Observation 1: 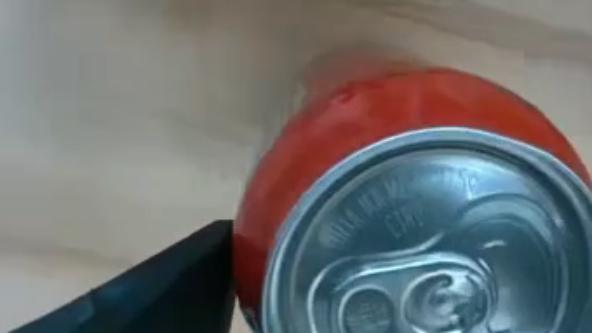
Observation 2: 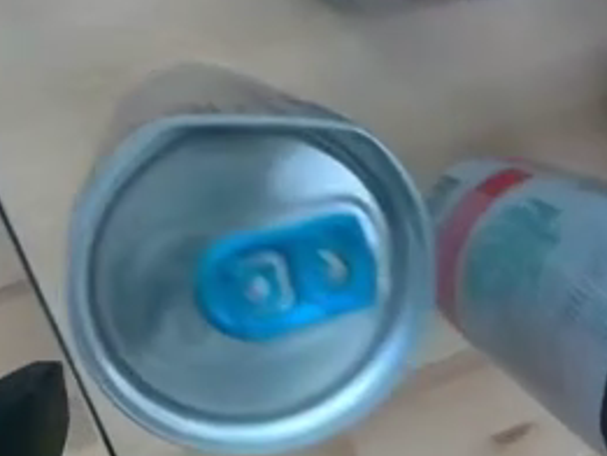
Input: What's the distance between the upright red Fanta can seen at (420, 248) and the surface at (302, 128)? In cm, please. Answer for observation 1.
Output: 2.8 cm
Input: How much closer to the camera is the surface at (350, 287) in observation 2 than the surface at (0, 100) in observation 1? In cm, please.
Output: 9.6 cm
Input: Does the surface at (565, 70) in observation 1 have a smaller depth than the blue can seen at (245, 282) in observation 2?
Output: No
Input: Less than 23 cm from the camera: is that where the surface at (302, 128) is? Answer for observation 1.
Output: Yes
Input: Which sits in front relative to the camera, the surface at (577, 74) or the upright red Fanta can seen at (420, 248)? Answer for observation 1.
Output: The upright red Fanta can seen at (420, 248)
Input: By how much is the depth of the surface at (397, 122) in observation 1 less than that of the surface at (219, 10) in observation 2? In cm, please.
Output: 13.7 cm
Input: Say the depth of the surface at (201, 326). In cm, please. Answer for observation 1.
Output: 8.9 cm
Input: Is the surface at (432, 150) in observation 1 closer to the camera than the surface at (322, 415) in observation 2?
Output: Yes
